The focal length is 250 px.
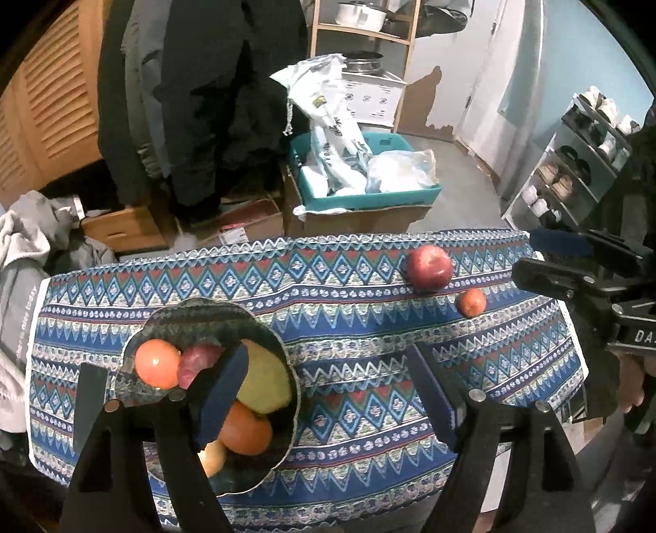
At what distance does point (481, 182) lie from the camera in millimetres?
1333

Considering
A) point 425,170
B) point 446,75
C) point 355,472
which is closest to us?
point 355,472

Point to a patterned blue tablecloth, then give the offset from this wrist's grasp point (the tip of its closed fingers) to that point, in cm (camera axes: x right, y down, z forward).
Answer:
[349,287], offset (3.3, -1.9, 23.6)

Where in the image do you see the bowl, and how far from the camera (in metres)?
[262,471], 0.191 metres

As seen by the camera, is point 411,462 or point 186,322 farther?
point 186,322

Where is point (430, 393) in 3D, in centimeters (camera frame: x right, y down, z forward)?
(4.1, 4.6, 8.5)

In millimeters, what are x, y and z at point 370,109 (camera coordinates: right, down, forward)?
(134, -505, 631)

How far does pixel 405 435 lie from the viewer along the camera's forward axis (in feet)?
0.855

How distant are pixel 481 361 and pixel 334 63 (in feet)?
2.256

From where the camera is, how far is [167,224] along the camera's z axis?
737 mm

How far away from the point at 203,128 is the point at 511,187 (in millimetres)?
1638

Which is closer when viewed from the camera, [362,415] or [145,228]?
[362,415]

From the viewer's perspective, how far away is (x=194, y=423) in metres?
0.064

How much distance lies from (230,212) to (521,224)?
1422 mm

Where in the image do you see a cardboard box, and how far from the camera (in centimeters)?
(361, 217), 57.3 centimeters

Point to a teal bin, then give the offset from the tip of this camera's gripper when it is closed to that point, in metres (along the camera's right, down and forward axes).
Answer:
(369, 197), offset (0.093, -0.207, 0.391)

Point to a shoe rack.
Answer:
(574, 163)

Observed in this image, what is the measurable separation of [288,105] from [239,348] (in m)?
0.470

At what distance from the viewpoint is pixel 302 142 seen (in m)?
0.576

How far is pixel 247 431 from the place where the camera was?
20.8cm

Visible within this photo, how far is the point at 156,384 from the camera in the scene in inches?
9.31

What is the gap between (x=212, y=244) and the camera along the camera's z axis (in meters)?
0.654

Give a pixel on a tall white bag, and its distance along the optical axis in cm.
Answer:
[328,115], 44.1 cm
